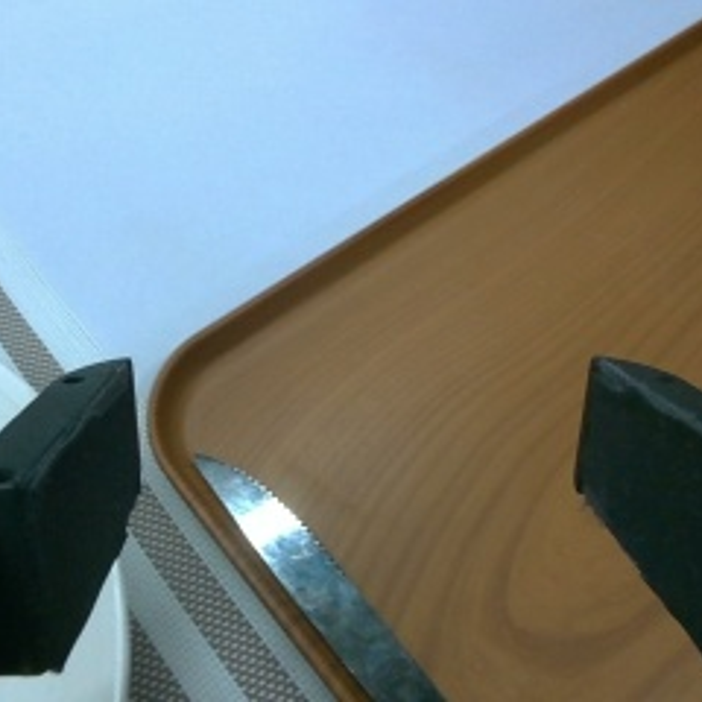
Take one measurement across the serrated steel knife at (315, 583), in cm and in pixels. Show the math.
Physical span ≈ 1.4 cm
Edges: (296, 599), (338, 566)
Span in pixels = √((338 - 296)² + (599 - 566)²) = 53 px
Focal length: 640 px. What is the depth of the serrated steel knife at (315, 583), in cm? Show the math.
Distance from the camera = focal length · physical span / span in pixels = 640 · 1.4 / 53 = 16.9 cm
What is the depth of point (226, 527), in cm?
17.1
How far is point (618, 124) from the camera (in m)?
0.282
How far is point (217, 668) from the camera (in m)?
0.159
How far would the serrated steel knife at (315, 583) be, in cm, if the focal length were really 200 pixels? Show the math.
Distance from the camera = focal length · physical span / span in pixels = 200 · 1.4 / 53 = 5.3 cm
